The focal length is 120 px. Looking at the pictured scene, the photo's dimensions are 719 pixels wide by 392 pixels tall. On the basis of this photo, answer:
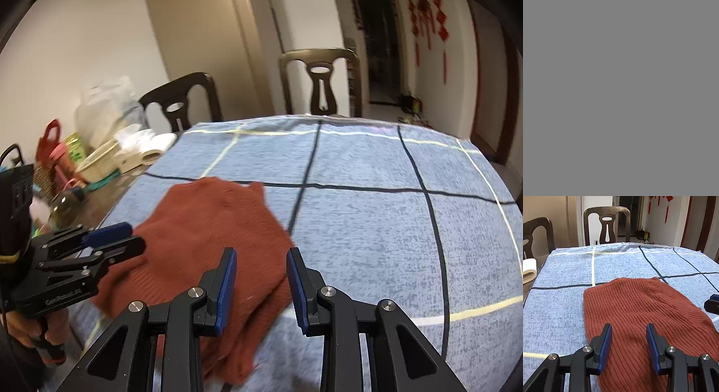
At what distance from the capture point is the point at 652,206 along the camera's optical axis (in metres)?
2.384

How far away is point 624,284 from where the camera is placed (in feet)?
0.701

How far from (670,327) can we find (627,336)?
0.058 m

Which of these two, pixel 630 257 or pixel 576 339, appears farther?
pixel 630 257

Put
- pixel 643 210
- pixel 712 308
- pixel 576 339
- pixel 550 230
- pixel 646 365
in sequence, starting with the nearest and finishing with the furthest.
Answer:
1. pixel 646 365
2. pixel 712 308
3. pixel 576 339
4. pixel 550 230
5. pixel 643 210

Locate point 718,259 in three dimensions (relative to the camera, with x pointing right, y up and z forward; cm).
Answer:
(230.4, 84.0, 202.5)

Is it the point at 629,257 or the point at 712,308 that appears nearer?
the point at 712,308

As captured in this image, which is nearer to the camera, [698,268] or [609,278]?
[609,278]

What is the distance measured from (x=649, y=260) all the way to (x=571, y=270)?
23.7 centimetres

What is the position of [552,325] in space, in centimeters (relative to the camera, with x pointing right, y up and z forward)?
(-11.7, -5.2, 17.1)

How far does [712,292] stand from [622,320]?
0.890ft

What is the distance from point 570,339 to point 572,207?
0.939m

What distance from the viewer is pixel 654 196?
2162 millimetres

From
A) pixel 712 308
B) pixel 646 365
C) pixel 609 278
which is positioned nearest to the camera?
pixel 646 365

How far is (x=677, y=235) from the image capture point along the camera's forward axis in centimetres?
195.1

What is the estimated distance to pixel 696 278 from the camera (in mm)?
298

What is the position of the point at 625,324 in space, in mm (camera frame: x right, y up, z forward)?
(5, -39, 145)

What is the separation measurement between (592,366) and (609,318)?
0.092m

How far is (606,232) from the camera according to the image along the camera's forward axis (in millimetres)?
911

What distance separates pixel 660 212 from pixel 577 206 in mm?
2277

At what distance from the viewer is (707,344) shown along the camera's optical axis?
0.117m

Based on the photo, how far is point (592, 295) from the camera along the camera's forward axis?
19.9 centimetres
